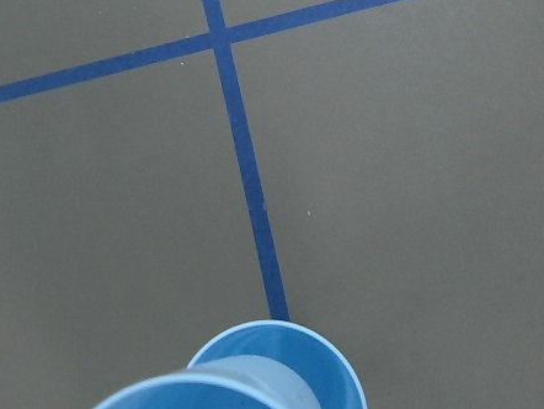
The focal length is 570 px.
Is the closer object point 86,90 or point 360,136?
point 360,136

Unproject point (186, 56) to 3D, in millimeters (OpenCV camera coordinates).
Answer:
(-50, -87, 331)

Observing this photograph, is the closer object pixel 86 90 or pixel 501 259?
pixel 501 259

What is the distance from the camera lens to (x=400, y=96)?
314 millimetres

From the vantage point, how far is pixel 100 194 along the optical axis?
0.33m

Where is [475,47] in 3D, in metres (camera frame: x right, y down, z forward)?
(0.114, -0.088, 0.313)

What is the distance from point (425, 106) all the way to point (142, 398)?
0.691ft

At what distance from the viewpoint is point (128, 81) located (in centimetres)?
33.3

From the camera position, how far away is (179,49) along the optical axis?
13.06 inches

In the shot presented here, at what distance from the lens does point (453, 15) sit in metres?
0.32

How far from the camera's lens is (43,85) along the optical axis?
338 mm

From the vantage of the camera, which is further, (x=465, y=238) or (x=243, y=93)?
(x=243, y=93)

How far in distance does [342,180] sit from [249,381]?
5.65 inches

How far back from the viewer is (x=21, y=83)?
34.0 cm

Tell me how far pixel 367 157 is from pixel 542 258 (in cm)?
10.6

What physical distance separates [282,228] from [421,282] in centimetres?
8.0

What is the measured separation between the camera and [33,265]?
326 mm

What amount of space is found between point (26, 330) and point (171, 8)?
20.2 centimetres

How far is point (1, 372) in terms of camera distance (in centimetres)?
32.1

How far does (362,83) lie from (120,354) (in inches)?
7.92

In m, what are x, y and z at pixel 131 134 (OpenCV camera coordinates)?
(-0.081, -0.040, 0.329)
